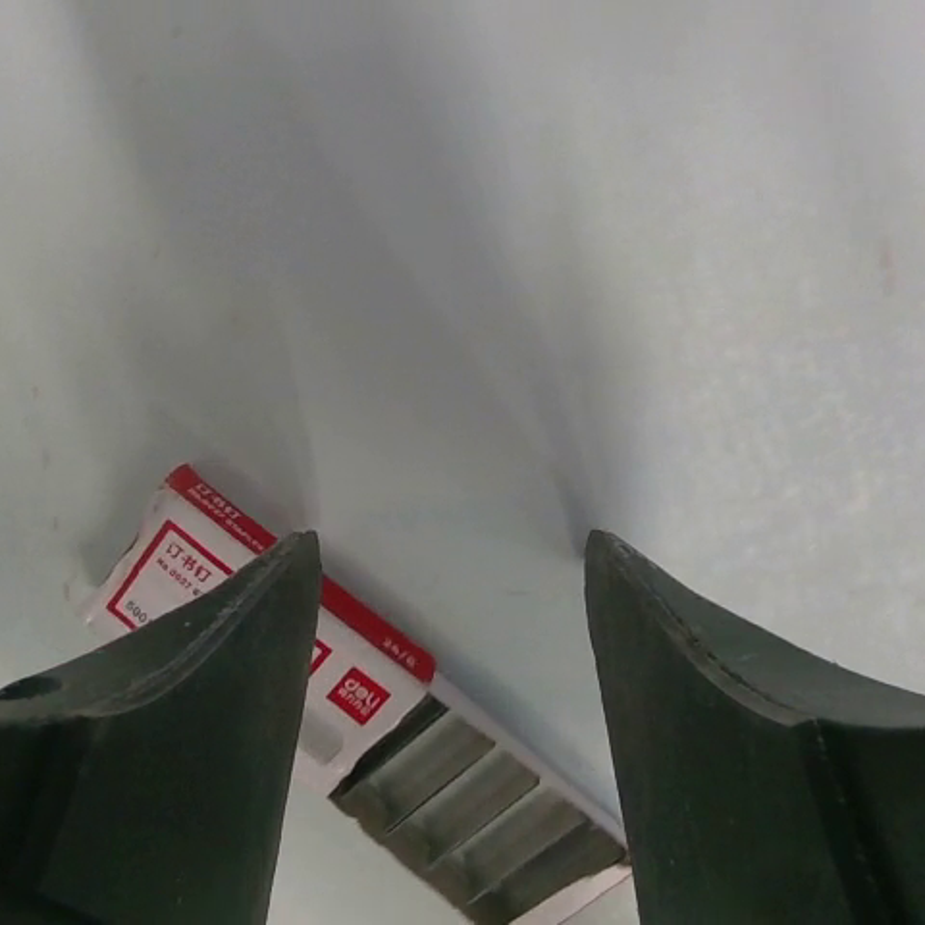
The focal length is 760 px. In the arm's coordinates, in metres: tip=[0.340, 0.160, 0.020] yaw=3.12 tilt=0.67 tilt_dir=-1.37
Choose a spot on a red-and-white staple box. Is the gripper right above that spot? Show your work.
Red-and-white staple box: pixel (218, 559)
Where the gripper would land: (455, 542)
Error right in the image ≈ -0.049 m
Error up in the image ≈ -0.004 m
Image right, in the arm's axes = (cos(yaw), sin(yaw)) = (cos(3.12), sin(3.12)) = (-1.000, 0.022)
Image up, in the arm's axes = (-sin(yaw), cos(yaw)) = (-0.022, -1.000)
Move = error right × image right + error up × image up = -0.049 × (-1.000, 0.022) + (-0.004) × (-0.022, -1.000) = (0.049, 0.003) m
New position = tip + move = (0.340, 0.160) + (0.049, 0.003) = (0.389, 0.163) m
Length of the move = √(0.049² + 0.003²) = 0.049 m
Lined up (within 0.02 m)? 0.049 ≥ 0.02, so no
